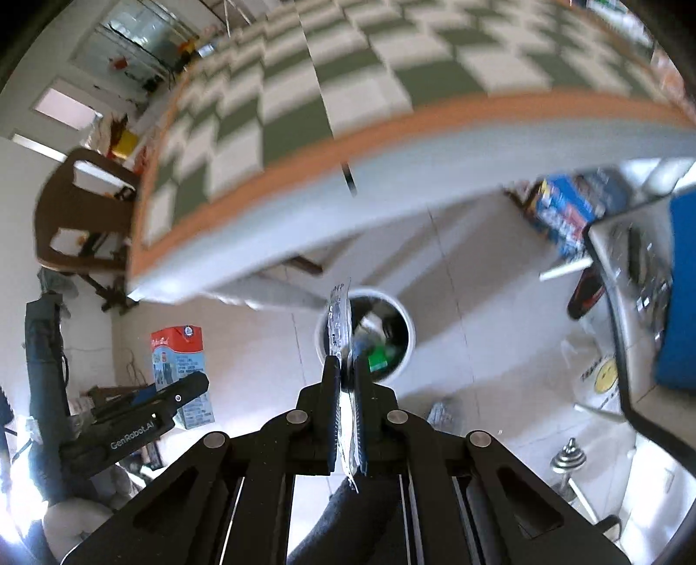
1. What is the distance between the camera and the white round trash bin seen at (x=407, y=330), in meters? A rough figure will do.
~0.65 m
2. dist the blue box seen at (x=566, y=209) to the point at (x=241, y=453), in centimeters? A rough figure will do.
~82 cm
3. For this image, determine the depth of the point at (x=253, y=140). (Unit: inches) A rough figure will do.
~9 in
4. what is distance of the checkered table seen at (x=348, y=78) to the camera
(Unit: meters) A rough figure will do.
~0.21 m
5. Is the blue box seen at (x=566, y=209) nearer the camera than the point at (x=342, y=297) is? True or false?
False
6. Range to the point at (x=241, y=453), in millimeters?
~67 mm
